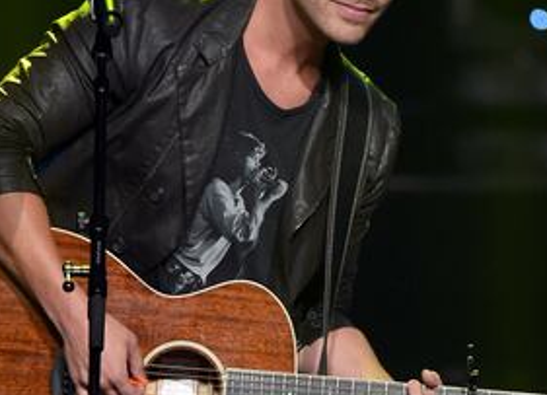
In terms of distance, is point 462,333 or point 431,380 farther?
point 462,333

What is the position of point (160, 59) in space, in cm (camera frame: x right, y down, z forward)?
(-20, -25, 737)

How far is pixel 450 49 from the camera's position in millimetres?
23473

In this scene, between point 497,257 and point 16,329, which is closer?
point 16,329

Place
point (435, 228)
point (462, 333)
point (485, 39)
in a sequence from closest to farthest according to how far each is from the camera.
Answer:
point (462, 333), point (435, 228), point (485, 39)

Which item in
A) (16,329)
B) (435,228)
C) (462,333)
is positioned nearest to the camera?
(16,329)

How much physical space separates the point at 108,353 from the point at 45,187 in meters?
0.54

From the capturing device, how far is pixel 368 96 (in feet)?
25.4

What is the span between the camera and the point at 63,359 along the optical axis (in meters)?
7.10

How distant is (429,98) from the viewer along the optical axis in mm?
23394

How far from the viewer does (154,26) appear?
292 inches

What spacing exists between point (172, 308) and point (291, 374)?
24 cm

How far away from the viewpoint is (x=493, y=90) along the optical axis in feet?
76.9

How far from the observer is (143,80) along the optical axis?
739 cm

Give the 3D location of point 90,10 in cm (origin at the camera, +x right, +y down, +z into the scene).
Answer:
(-31, -32, 699)

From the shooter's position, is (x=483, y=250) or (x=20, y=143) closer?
(x=20, y=143)

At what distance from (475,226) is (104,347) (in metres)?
12.2

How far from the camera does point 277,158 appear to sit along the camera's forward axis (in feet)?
24.4

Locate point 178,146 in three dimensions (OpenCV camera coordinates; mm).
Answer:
(-170, -90, 7347)

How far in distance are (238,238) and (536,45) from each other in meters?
16.4

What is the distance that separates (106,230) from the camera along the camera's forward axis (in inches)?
262

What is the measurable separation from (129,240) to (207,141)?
233 mm

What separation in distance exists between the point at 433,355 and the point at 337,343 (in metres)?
7.45
